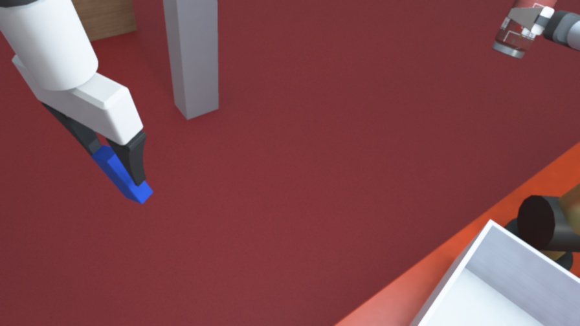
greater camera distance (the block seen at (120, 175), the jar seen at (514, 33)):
the jar
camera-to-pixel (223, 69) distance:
223.4 cm
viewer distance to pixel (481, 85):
244.0 cm
